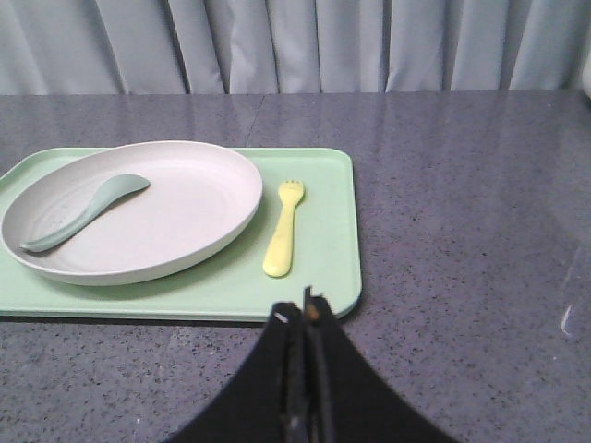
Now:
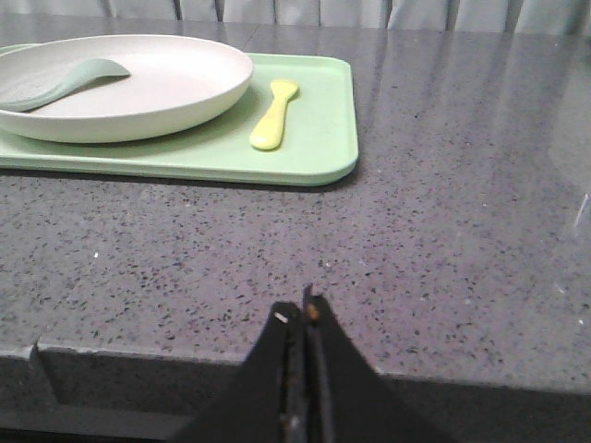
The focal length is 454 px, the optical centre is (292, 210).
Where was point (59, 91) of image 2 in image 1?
[88, 216]
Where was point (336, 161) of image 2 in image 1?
[342, 287]
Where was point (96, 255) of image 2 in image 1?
[138, 421]
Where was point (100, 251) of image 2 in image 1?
[140, 416]
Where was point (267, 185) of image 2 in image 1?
hidden
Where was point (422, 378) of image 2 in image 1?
out of view
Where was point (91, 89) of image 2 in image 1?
[117, 207]
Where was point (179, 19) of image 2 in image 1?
[188, 93]
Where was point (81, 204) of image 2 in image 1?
[119, 357]
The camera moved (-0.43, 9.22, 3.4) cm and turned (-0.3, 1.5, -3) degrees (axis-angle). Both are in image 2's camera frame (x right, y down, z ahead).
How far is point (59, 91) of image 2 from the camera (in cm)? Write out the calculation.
Match in image 1: (88, 216)
Lens distortion: small
Corrected for the turn = (88, 216) rotated by (0.3, -1.5, 3) degrees = (74, 203)
Parallax in y = 203 - 91 = 112 px
Pixels from centre = 203 - 210 = -7 px
Depth = (focal length · move down - pixels from centre · move ahead) / parallax = (454 · 9.22 - (-7) · 3.4) / 112 = (4185.88 - (-23.8)) / 112 = 4209.68 / 112 = 37.6 cm
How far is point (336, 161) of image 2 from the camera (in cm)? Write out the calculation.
Match in image 1: (342, 287)
Lens distortion: small
Corrected for the turn = (342, 287) rotated by (0.3, -1.5, 3) degrees = (326, 287)
Parallax in y = 287 - 161 = 126 px
Pixels from centre = 287 - 210 = 77 px
Depth = (focal length · move down - pixels from centre · move ahead) / parallax = (454 · 9.22 - 77 · 3.4) / 126 = (4185.88 - 261.8) / 126 = 3924.08 / 126 = 31.1 cm
